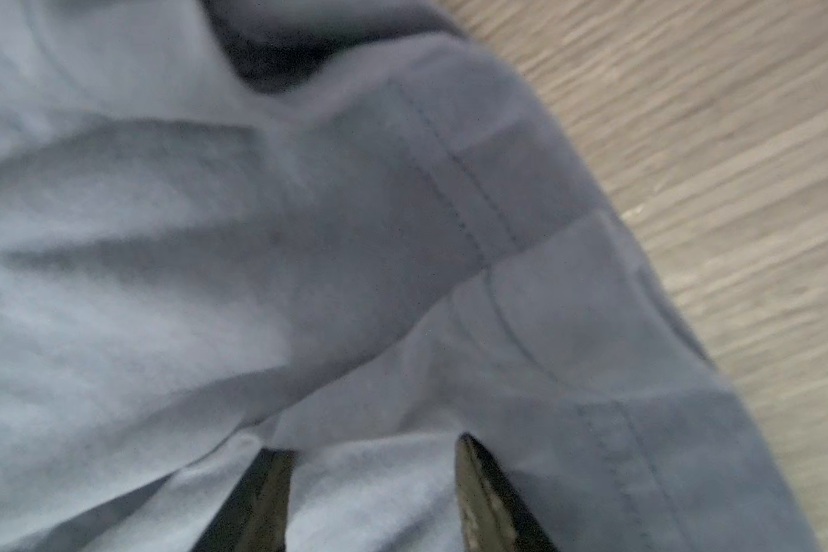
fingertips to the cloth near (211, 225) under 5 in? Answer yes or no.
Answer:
Yes
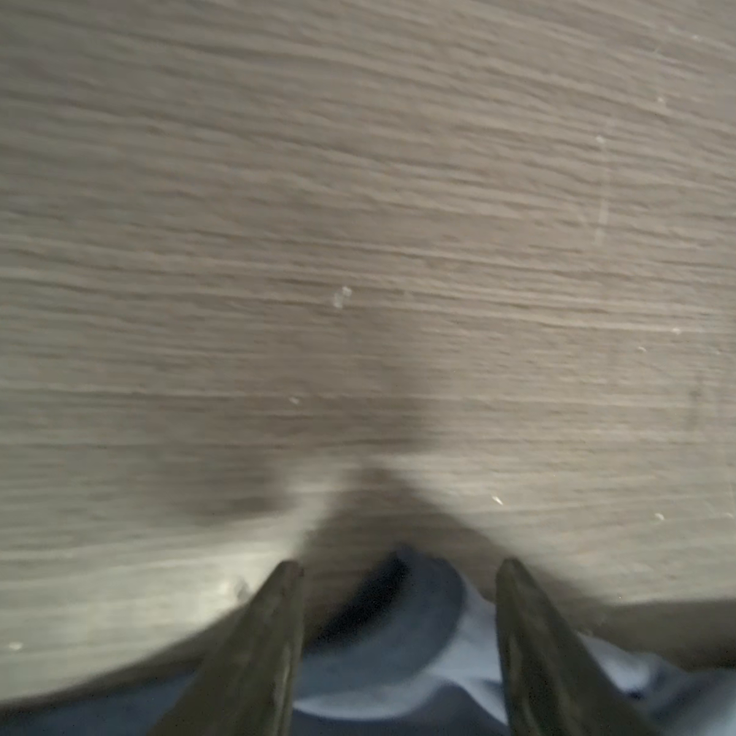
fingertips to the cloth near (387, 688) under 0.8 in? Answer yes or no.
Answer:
No
